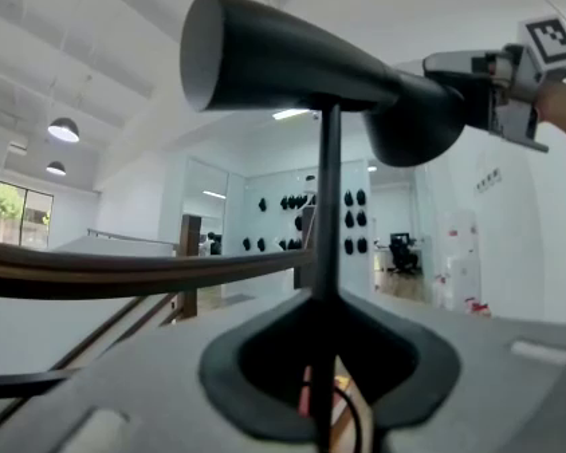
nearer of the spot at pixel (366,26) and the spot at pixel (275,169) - The spot at pixel (366,26).
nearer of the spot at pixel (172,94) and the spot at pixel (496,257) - The spot at pixel (496,257).
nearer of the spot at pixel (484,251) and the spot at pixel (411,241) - The spot at pixel (484,251).
